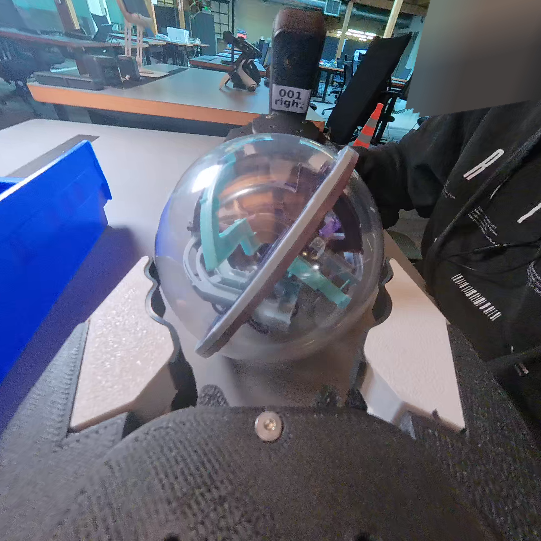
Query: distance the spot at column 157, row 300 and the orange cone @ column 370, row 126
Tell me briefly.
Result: It's about 245.7 centimeters.
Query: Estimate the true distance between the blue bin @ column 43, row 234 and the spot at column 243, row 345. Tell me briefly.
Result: Roughly 20.5 centimeters in a straight line.
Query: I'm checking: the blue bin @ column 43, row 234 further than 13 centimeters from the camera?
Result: Yes
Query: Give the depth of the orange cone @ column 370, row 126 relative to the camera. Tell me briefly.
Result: Its depth is about 198.4 centimeters.
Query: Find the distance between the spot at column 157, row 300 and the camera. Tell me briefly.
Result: That's 9.8 centimeters.
